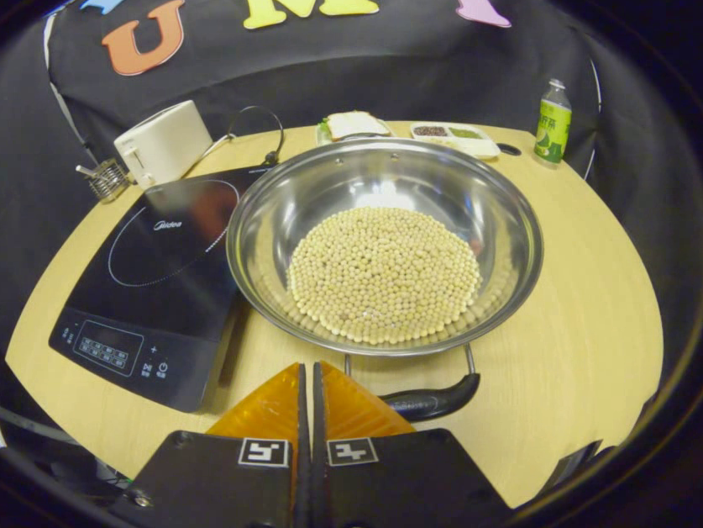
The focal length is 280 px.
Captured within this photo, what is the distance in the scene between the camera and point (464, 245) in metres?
0.266

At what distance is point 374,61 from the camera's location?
49.8 cm

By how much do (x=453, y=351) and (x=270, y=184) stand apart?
0.854ft

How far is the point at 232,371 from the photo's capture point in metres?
0.204

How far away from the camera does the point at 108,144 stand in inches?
21.34

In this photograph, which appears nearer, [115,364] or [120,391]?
[115,364]

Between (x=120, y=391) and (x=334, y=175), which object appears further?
(x=334, y=175)

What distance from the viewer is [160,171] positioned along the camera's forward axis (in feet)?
1.310

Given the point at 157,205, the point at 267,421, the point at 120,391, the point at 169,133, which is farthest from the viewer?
the point at 169,133

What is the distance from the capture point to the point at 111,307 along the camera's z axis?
7.38 inches

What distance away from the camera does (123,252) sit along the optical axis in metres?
0.244

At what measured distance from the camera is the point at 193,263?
228 mm

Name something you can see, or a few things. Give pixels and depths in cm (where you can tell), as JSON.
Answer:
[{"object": "steel pot", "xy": [270, 230], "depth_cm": 26.5}, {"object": "small dish tray", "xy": [453, 136], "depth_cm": 44.7}, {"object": "black induction cooktop", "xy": [160, 281], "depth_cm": 21.2}, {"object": "small wire basket", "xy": [107, 177]}, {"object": "sandwich", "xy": [354, 126], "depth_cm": 45.8}, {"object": "table", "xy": [588, 288]}]

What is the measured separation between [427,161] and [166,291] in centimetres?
32.7

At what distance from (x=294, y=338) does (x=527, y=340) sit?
0.712 feet

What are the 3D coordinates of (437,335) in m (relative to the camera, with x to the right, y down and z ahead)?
(0.070, 0.064, 0.200)

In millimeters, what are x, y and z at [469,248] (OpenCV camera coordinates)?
(126, -18, 264)

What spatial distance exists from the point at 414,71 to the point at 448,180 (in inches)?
19.81
